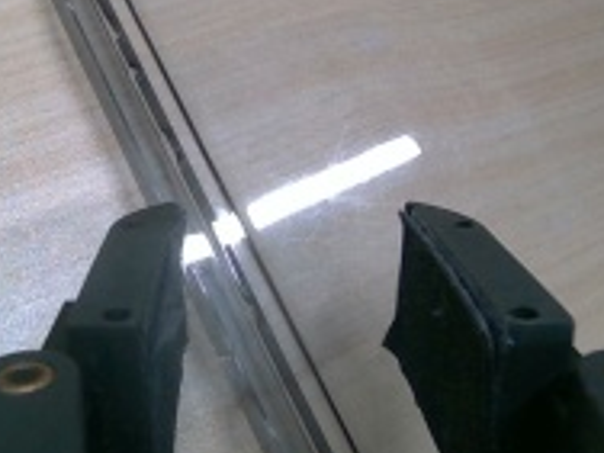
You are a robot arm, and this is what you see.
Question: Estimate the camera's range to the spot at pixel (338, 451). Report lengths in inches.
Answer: Its depth is about 4.2 inches.

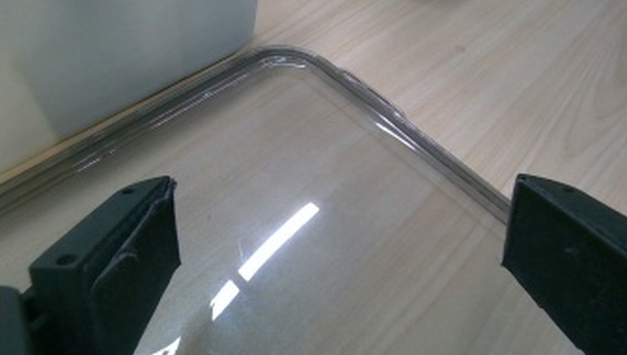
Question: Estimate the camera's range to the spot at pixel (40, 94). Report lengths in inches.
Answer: Its depth is about 5.1 inches.

